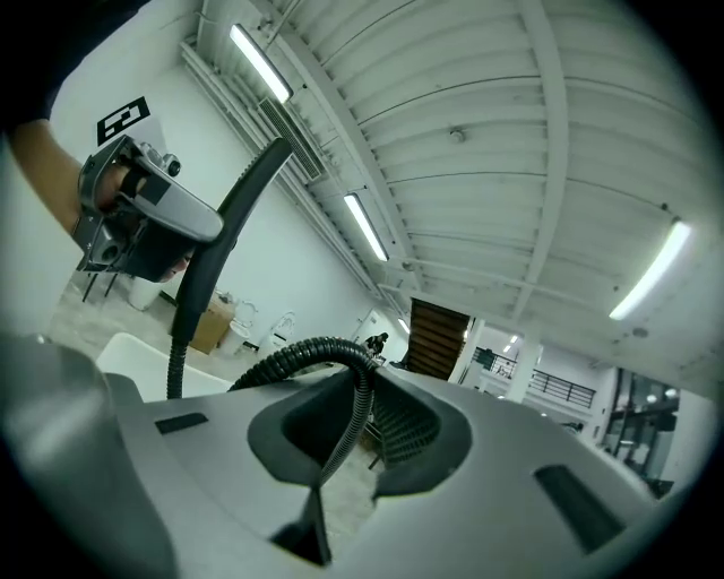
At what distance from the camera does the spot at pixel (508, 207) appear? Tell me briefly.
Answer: That's 1.2 metres.
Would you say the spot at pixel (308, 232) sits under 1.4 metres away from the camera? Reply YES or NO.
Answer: NO.
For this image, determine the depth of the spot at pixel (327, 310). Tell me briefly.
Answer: Roughly 3.7 metres.
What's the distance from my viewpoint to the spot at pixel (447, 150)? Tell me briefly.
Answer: Close to 1.1 metres.
